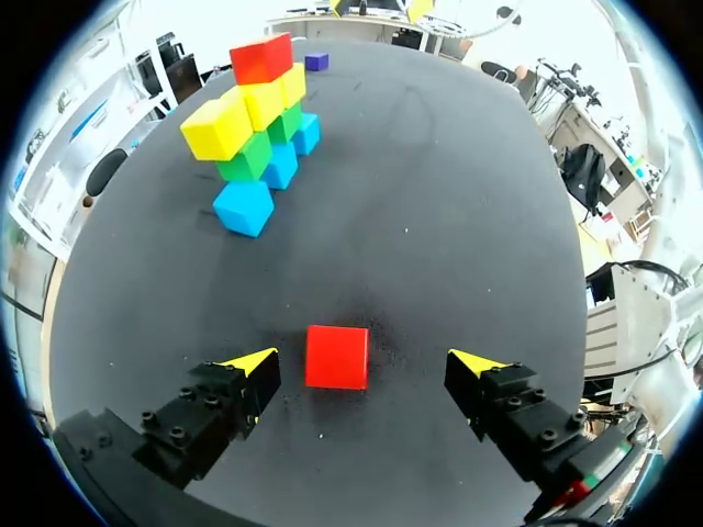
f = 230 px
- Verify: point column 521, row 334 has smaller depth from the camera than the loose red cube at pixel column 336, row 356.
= no
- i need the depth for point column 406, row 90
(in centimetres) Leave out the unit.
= 27.1
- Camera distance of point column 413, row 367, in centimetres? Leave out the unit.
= 13.2
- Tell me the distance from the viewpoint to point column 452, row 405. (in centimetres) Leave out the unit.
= 12.3
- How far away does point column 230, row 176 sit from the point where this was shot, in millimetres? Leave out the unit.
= 133
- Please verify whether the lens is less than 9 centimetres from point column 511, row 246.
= no
